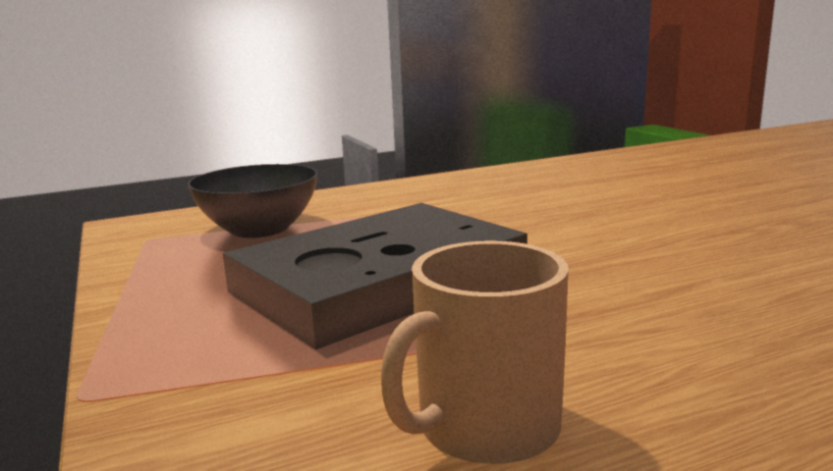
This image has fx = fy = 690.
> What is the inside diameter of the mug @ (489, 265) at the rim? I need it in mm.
Around 69 millimeters.
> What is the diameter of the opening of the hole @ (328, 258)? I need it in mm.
Around 52 millimeters.
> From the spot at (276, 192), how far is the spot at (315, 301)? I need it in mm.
Around 231 millimeters.
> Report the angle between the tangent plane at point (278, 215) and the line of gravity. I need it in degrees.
Around 34°.
